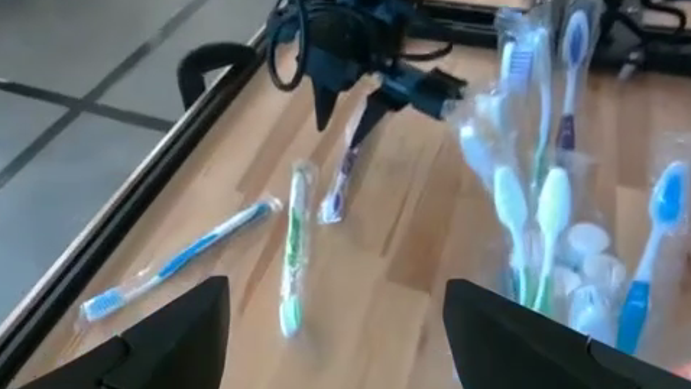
The horizontal offset in the image from the tool tip to the toothbrush at 668,197 is 17 cm right.
The gripper's remaining advance to be level with the toothbrush at 668,197 is 12 cm.
